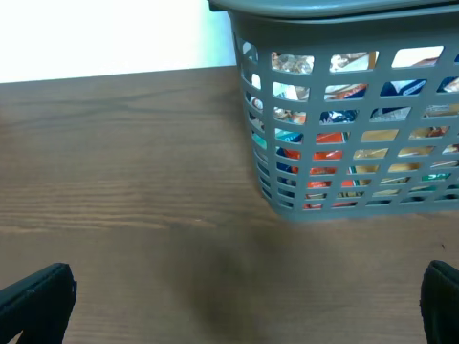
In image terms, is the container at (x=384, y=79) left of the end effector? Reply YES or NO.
NO.
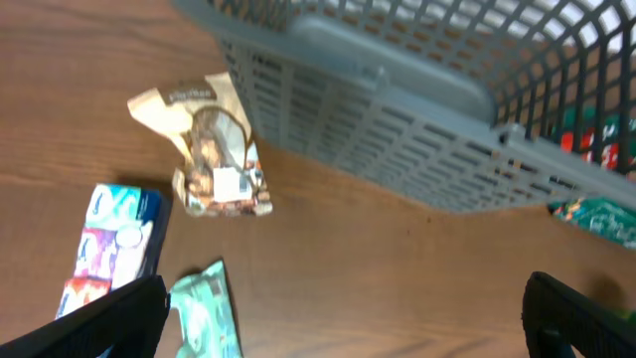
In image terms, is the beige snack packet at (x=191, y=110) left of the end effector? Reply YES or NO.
YES.
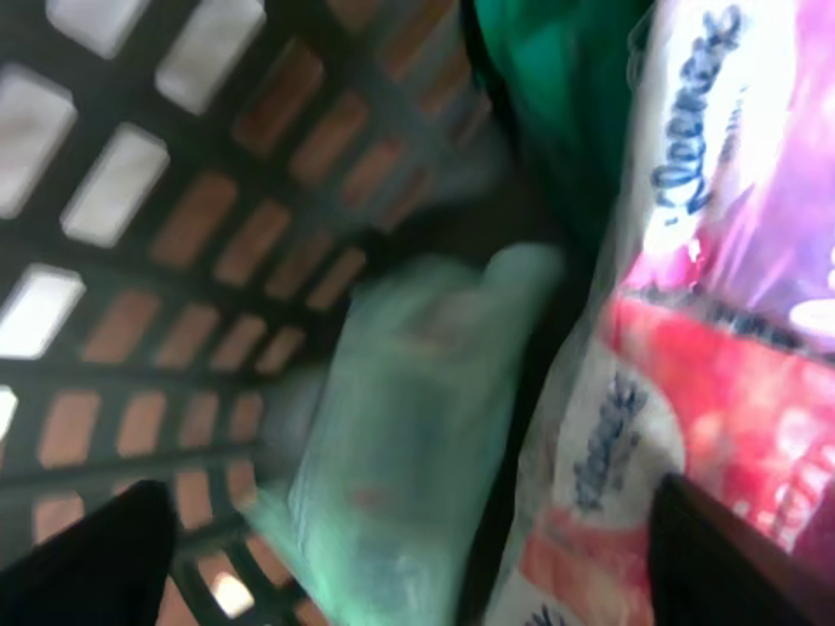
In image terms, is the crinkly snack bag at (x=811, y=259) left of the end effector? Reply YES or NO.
NO.
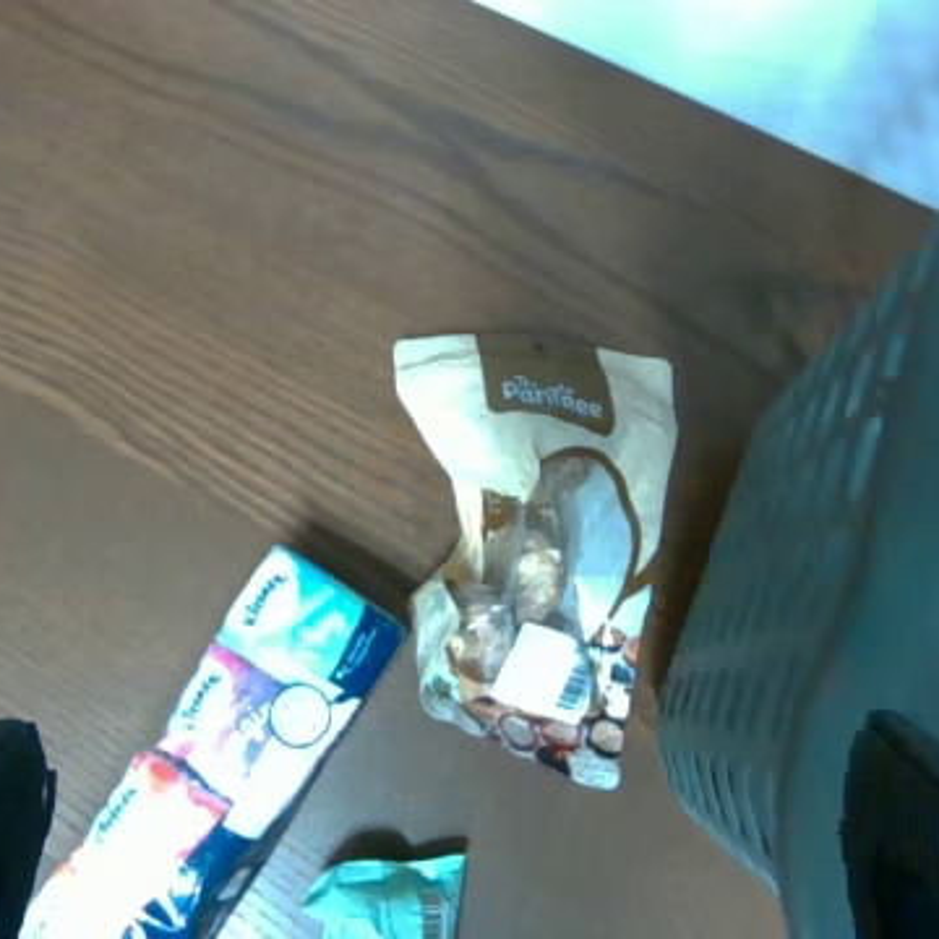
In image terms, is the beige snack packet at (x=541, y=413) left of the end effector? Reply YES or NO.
NO.
